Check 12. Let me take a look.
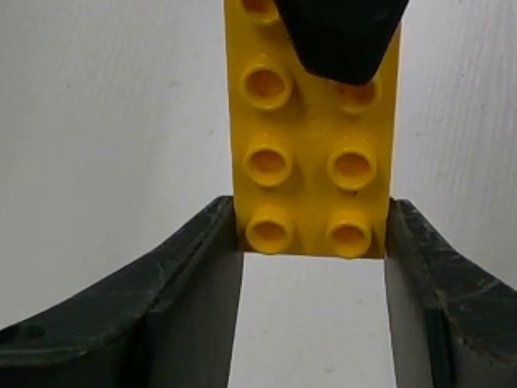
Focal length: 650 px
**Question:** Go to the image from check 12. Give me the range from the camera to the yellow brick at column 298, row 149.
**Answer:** Along the camera's viewing axis, the yellow brick at column 298, row 149 is 12.7 cm out.

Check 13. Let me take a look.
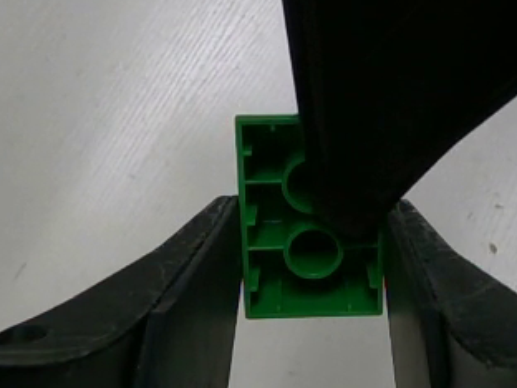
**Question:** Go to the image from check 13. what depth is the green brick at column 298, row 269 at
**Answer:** The camera sees the green brick at column 298, row 269 at a depth of 14.3 cm.

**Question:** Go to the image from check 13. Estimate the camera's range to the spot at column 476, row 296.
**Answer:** The z-distance from the camera to the spot at column 476, row 296 is 8.7 cm.

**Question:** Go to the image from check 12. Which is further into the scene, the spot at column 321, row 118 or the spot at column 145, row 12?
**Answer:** Of the spot at column 321, row 118 and the spot at column 145, row 12, the more distant from the viewpoint is the spot at column 145, row 12.

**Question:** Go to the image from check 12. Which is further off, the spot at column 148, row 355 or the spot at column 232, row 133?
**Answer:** Of the spot at column 148, row 355 and the spot at column 232, row 133, the one farther from the camera is the spot at column 232, row 133.

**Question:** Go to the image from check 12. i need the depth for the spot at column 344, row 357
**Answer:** The spot at column 344, row 357 appears at a camera distance of 34.8 cm.

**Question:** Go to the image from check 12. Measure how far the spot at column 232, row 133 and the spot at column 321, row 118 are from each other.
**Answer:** From the spot at column 232, row 133 to the spot at column 321, row 118 it is 1.8 cm.

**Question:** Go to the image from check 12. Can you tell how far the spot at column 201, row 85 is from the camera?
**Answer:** From where the picture was taken, the spot at column 201, row 85 is about 38.7 cm away.

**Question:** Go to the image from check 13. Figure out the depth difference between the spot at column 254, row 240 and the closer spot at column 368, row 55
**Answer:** Along the viewing axis, the spot at column 254, row 240 lies beyond the spot at column 368, row 55 by 3.2 cm.

